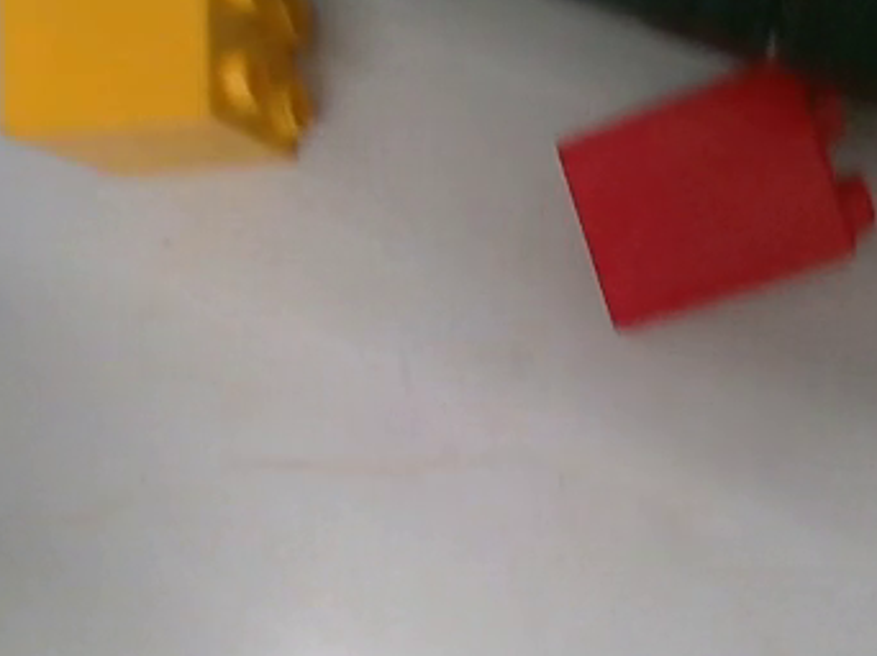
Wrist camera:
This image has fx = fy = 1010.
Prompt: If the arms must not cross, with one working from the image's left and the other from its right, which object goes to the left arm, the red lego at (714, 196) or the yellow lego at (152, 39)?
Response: The yellow lego.

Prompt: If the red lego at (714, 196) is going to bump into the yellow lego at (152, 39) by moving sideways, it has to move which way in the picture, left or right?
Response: Left.

